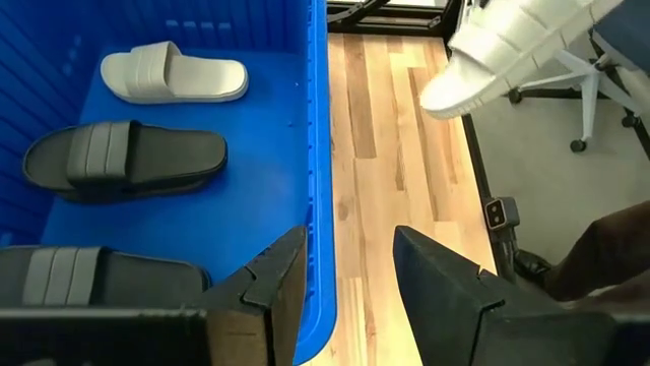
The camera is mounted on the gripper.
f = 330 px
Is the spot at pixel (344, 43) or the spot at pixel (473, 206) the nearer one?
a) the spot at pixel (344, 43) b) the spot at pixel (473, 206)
b) the spot at pixel (473, 206)

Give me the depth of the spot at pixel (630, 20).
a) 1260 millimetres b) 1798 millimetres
a) 1260 millimetres

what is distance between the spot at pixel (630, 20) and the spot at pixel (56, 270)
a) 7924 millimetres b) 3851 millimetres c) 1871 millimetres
c) 1871 millimetres

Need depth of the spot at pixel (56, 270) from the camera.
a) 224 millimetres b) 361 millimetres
b) 361 millimetres

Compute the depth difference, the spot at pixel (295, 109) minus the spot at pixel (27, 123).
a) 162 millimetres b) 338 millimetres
a) 162 millimetres

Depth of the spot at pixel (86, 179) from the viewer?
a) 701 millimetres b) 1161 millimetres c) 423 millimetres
c) 423 millimetres

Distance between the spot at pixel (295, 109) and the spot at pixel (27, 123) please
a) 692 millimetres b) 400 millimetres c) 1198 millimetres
b) 400 millimetres

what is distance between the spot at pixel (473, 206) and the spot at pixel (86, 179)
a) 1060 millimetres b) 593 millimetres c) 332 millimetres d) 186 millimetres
b) 593 millimetres

